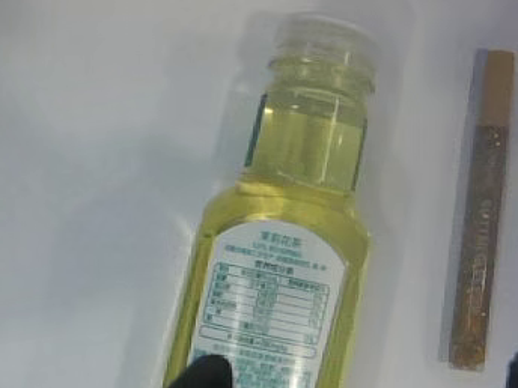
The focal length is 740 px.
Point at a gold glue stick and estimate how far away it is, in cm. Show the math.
Position in the image: (482, 227)
Edges: (466, 369), (499, 52)
Apparent size = √((499 − 466)² + (369 − 52)²) = 319 px
Real size ≈ 12.9 cm
Depth = focal length × real size / apparent size = 740 × 12.9 / 319 = 29.9 cm
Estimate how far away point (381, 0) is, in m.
0.313
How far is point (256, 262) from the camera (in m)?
0.237
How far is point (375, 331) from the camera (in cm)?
30.1
